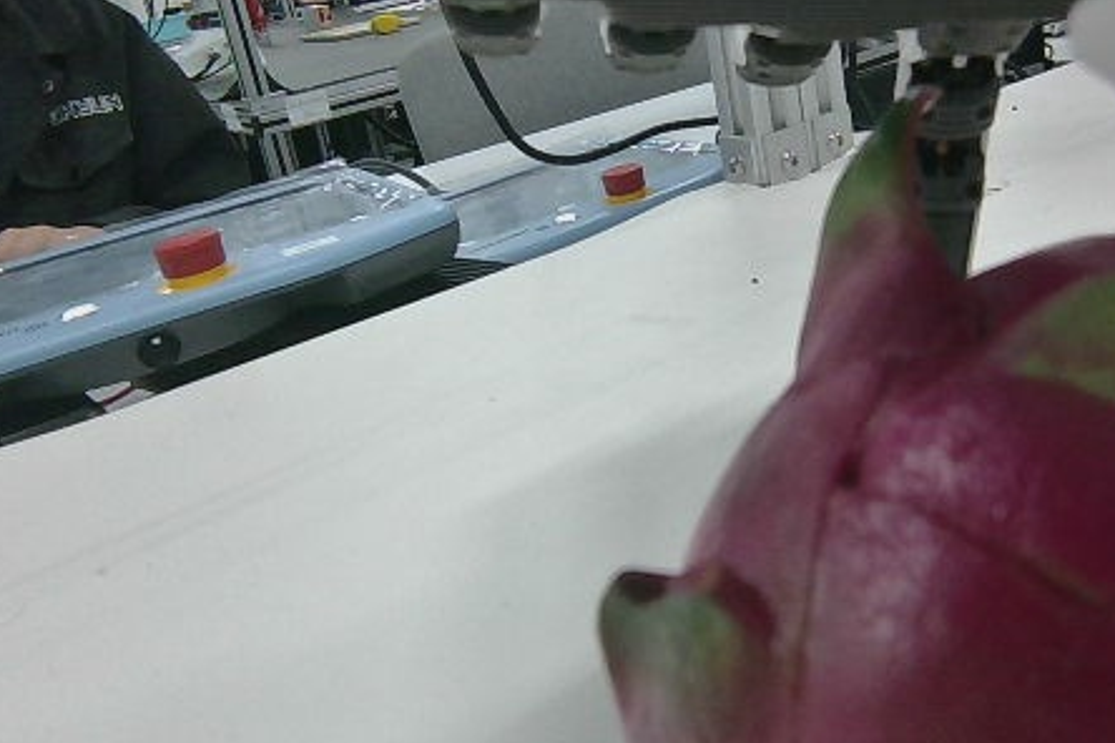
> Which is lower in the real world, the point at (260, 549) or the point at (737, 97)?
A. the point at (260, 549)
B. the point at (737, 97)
A.
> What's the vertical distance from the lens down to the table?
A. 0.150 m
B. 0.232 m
A.
